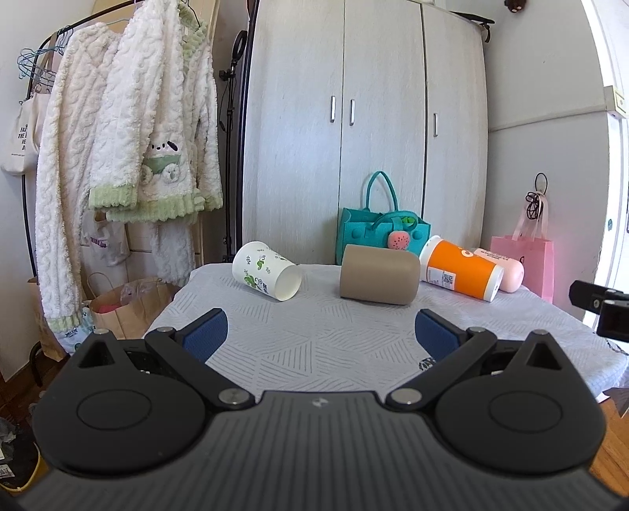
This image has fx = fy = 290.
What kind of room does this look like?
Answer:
A bedroom or dressing area
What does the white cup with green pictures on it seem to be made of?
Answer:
It seems to be made of paper.
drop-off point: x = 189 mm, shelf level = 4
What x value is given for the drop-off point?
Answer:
The drop-off point's x value is 189 mm.
Estimate the real-world distance between the spot at (347, 221) and the pink cup seen at (512, 274). [m] Tell me briefly.
Answer:
About 0.547 m.
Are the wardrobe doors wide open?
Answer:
No, they're closed.
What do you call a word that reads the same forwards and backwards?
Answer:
A word that reads the same both ways is called a palindrome.
